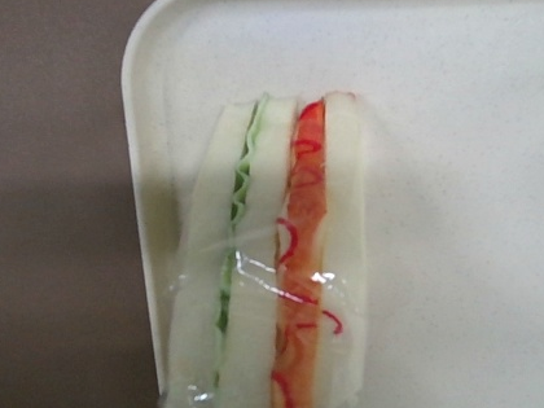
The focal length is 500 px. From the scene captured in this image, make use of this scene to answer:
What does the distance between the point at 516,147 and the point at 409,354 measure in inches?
3.61

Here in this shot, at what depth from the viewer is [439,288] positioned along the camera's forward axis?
0.192 m

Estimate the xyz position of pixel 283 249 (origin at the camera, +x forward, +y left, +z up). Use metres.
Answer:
(0.136, -0.003, -0.012)

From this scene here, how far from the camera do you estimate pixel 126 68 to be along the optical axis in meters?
0.191

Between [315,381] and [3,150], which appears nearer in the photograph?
[315,381]

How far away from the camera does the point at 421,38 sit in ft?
0.588

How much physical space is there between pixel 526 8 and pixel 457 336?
0.125 meters

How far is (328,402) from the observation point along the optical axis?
119 mm

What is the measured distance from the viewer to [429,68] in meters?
0.180

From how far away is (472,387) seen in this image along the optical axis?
0.196 meters

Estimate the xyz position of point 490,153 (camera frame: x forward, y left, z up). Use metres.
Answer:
(0.181, -0.081, 0.019)

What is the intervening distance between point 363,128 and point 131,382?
0.148 m

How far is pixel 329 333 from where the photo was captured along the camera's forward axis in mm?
129

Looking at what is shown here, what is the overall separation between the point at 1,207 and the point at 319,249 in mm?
150

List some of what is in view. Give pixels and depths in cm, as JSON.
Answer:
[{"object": "sandwich", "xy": [272, 289], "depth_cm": 13.1}]

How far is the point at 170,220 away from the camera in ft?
0.676

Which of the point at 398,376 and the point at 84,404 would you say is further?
the point at 84,404

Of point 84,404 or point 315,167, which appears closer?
point 315,167
